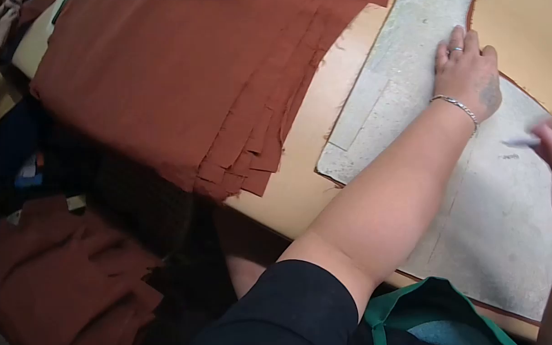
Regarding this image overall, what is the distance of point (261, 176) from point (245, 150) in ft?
0.10

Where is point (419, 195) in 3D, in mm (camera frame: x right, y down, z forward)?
(117, 18, 208)

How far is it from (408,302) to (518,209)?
0.593ft

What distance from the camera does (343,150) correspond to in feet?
0.92

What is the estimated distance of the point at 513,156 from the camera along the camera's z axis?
0.807 feet

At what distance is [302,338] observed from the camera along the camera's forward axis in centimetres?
14.5

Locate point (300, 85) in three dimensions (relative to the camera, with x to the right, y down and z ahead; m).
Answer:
(0.024, -0.094, 0.293)

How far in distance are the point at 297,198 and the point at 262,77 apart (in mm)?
137

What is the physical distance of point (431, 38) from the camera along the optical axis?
0.899 feet

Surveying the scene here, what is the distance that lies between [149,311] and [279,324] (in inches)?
15.66

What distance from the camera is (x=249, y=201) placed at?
295 mm

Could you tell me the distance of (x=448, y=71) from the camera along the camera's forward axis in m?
0.24

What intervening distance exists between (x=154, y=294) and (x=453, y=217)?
0.52 metres

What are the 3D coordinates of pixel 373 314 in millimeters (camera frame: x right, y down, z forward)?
(79, 121, 206)

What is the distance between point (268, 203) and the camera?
0.958 feet

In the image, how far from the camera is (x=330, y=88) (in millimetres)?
292

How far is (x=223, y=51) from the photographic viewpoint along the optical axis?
0.994 feet
